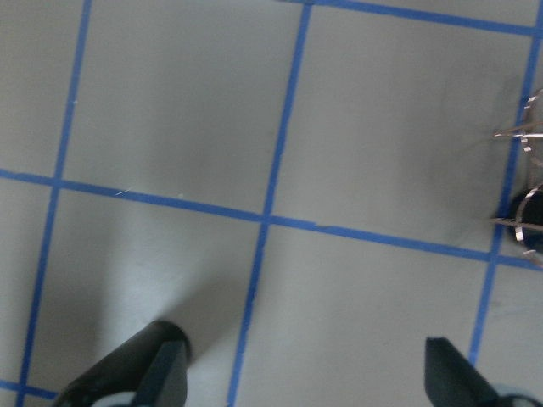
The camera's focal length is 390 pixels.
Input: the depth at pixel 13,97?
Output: 44 centimeters
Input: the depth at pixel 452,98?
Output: 41 centimeters
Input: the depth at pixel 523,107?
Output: 41 centimeters
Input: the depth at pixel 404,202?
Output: 42 centimeters
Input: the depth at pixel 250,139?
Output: 43 centimeters
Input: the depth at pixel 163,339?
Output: 40 centimeters
